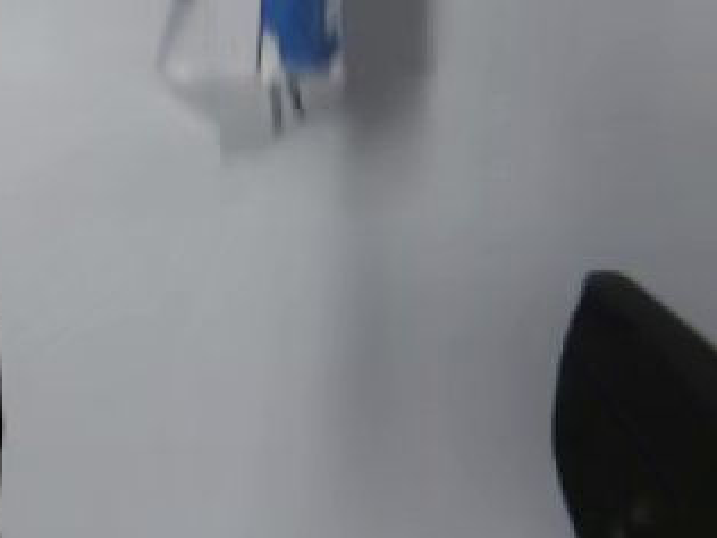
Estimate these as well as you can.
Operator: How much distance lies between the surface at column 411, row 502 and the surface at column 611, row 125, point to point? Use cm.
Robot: 11.5 cm.
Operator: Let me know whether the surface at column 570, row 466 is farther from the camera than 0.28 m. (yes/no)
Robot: No.
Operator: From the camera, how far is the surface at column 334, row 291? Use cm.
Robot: 30.3 cm.
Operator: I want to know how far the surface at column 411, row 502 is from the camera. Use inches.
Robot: 12.3 in.
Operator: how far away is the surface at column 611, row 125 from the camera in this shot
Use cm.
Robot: 29.8 cm.
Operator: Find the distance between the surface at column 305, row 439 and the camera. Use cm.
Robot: 30.9 cm.
